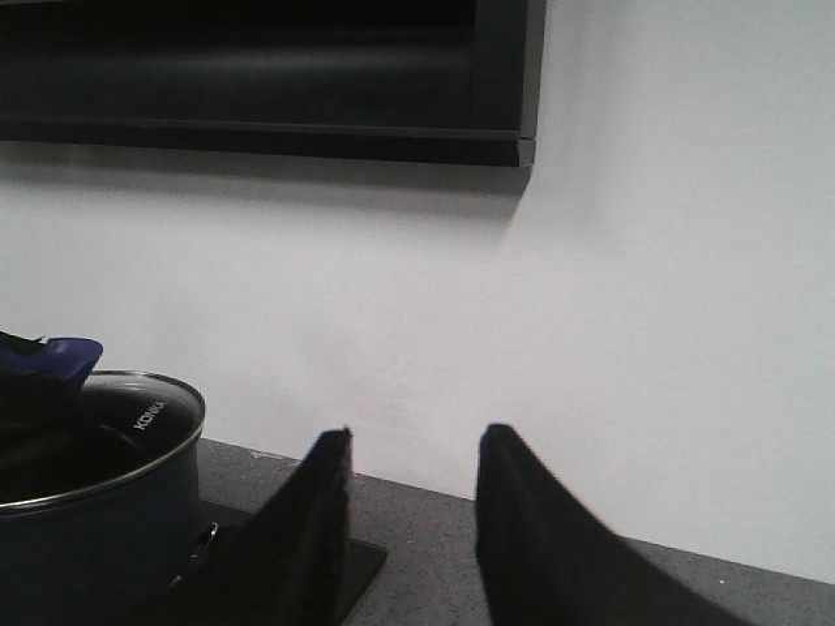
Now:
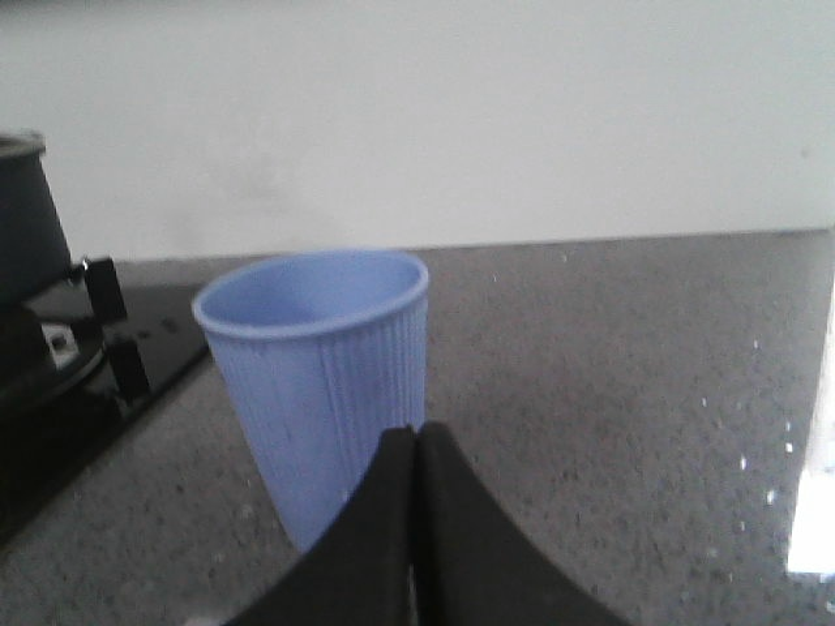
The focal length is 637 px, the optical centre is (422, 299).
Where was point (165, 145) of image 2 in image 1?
[309, 355]
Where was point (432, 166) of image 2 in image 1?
[571, 437]
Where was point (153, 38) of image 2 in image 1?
[321, 263]
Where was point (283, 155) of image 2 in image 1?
[420, 390]
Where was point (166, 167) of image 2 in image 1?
[305, 374]
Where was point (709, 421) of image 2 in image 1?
out of view
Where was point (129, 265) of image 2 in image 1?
[253, 454]
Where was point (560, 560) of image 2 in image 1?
out of view
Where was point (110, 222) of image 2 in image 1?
[242, 409]
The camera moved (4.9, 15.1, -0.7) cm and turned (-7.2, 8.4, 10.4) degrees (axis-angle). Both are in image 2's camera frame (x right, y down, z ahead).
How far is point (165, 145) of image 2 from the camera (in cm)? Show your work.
In image 1: (309, 355)
Lens distortion: small
Without the rotation = (309, 355) rotated by (7.2, -8.4, -10.4) degrees = (216, 304)
Parallax in y = 304 − 145 = 159 px
Pixels from centre = 304 − 299 = 5 px
Depth = (focal length × move down − pixels from centre × move ahead) ÷ parallax = (637 × 15.1 − 5 × (-0.7)) ÷ 159 = (9618.7 − (-3.5)) ÷ 159 = 9622.2 ÷ 159 = 60.5 cm
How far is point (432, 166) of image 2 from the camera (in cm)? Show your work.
In image 1: (571, 437)
Lens distortion: small
Without the rotation = (571, 437) rotated by (7.2, -8.4, -10.4) degrees = (488, 333)
Parallax in y = 333 − 166 = 167 px
Pixels from centre = 333 − 299 = 34 px
Depth = (focal length × move down − pixels from centre × move ahead) ÷ parallax = (637 × 15.1 − 34 × (-0.7)) ÷ 167 = (9618.7 − (-23.8)) ÷ 167 = 9642.5 ÷ 167 = 57.7 cm
